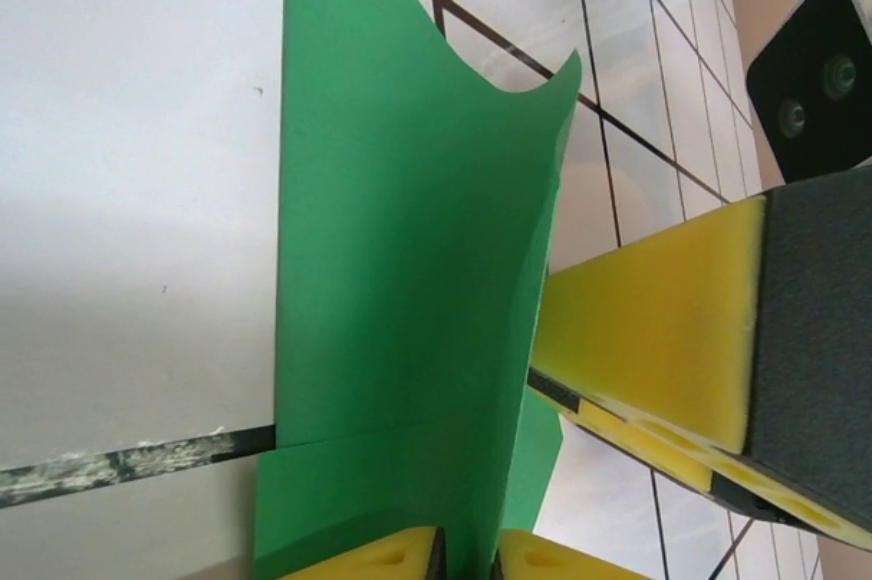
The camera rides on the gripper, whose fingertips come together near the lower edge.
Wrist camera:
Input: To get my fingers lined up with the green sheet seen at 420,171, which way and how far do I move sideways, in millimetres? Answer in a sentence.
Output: To be in line with the green sheet seen at 420,171, the fingertips should slide 10 mm to the left.
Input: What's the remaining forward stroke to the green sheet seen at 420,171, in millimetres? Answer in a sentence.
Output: For the fingertips to be even with the green sheet seen at 420,171, the arm must advance 58 mm.
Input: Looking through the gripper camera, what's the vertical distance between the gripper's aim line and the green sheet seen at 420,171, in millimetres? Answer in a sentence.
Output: The gripper-frame vertical offset from the gripper line to the green sheet seen at 420,171 comes out to 52 mm up.
